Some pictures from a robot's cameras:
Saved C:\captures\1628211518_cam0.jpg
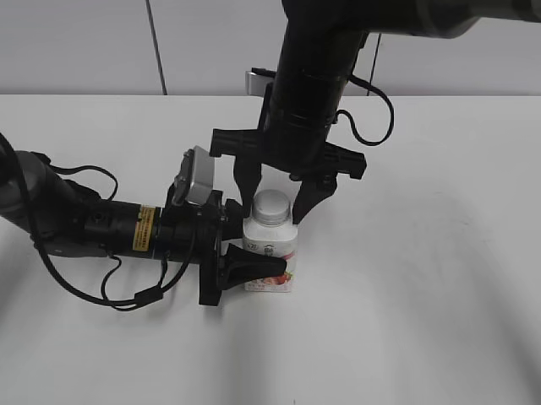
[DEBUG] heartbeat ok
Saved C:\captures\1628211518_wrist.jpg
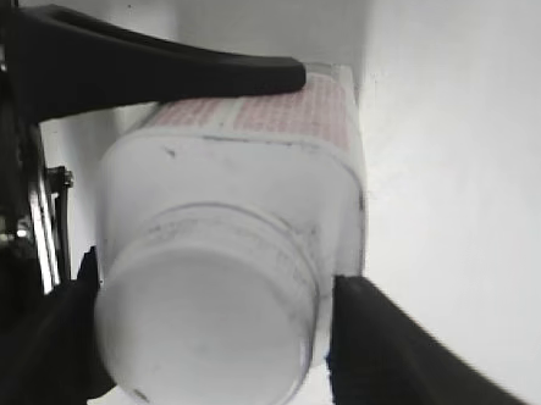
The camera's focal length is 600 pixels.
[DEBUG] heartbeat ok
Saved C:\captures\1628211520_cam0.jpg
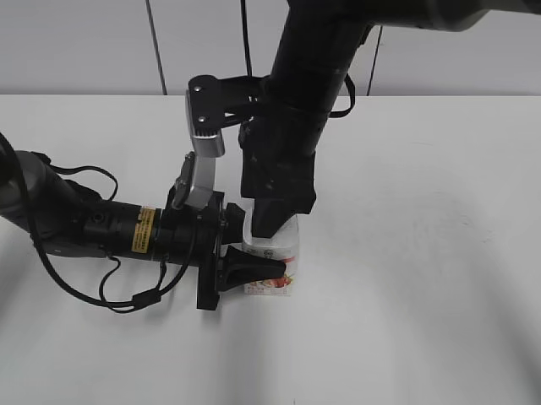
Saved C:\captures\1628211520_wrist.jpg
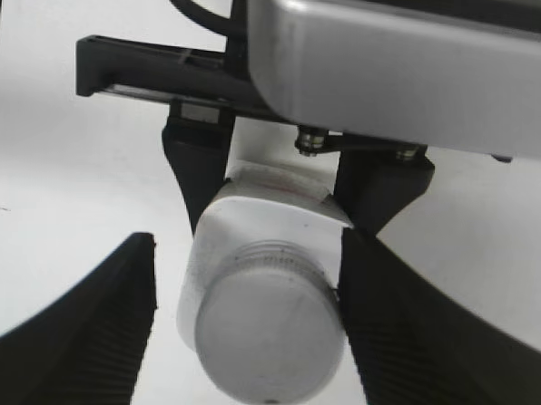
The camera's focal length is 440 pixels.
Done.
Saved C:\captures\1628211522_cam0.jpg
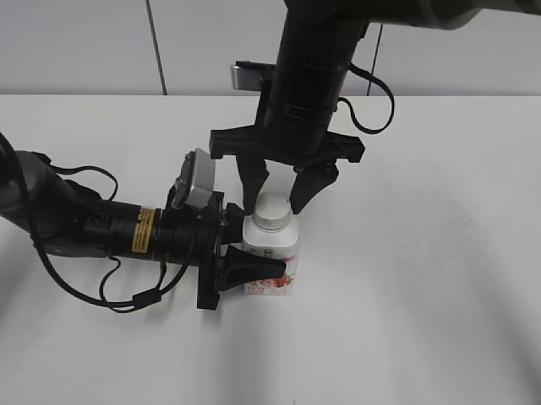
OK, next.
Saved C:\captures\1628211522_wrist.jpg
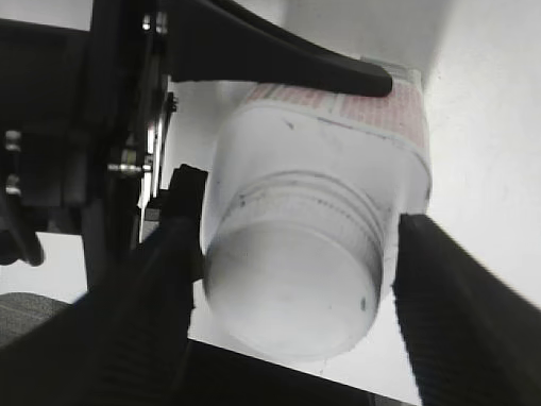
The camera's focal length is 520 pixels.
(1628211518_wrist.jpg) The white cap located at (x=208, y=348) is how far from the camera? 9.6 cm
